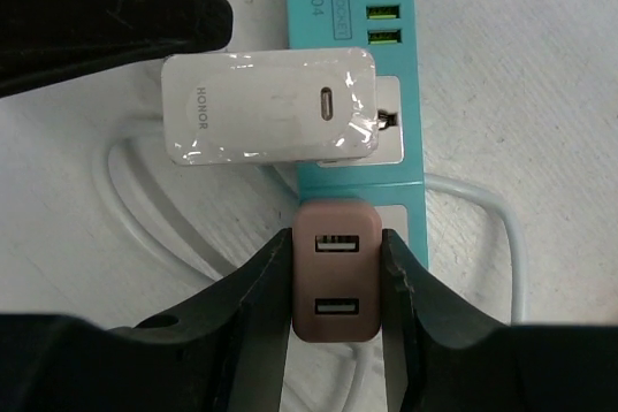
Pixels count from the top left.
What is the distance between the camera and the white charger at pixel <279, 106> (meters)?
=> About 0.11 meters
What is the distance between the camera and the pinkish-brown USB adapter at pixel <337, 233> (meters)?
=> About 0.12 meters
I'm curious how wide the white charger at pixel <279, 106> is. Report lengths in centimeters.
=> About 3 centimeters
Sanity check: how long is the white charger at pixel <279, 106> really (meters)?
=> About 0.05 meters
